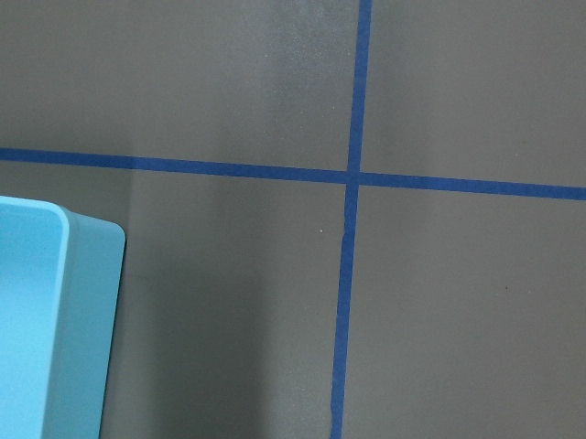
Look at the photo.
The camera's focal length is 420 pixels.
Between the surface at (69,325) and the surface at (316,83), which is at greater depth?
the surface at (316,83)
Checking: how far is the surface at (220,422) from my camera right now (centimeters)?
about 33.2 centimeters
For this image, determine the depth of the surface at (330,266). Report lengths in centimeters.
about 33.6 centimeters
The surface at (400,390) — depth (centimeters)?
about 33.1 centimeters
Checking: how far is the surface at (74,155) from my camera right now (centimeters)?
about 34.2 centimeters
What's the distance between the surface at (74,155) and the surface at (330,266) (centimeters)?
about 22.5 centimeters
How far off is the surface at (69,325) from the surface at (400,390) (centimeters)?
about 24.3 centimeters
